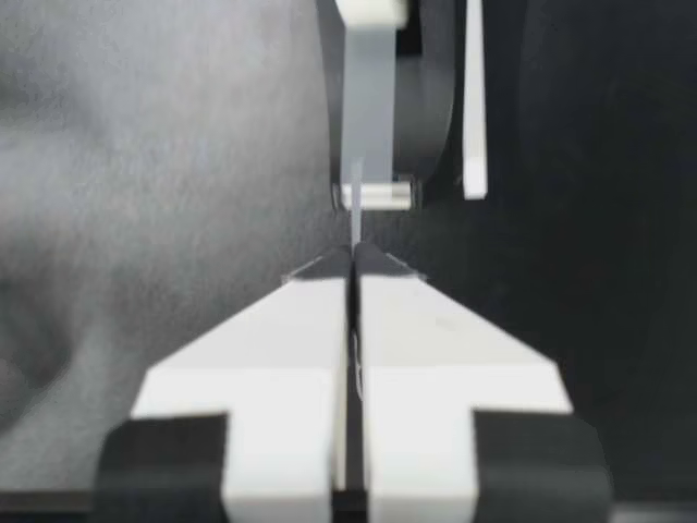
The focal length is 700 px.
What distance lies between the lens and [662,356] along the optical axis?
0.282 m

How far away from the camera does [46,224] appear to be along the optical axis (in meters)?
0.368

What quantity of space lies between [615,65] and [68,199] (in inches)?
10.53

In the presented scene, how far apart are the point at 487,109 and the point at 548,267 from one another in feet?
0.229

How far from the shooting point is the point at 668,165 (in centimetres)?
26.4

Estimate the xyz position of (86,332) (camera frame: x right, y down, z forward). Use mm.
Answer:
(-140, 33, 376)

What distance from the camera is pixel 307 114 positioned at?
302mm

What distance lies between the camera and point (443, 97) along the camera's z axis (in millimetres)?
249

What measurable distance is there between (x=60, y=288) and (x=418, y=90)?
0.759 ft

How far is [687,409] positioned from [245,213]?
21.0 cm

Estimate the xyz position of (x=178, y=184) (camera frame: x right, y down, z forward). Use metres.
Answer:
(-0.081, -0.042, 0.336)

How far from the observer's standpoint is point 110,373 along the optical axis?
0.377 metres

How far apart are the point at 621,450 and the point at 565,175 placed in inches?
4.71

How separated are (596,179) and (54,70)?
10.12 inches

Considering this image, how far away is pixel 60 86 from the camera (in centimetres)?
34.0

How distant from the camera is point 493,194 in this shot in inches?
11.43

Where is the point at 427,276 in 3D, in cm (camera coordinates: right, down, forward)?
(3.6, 0.2, 30.5)

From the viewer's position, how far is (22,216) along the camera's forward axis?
371 mm
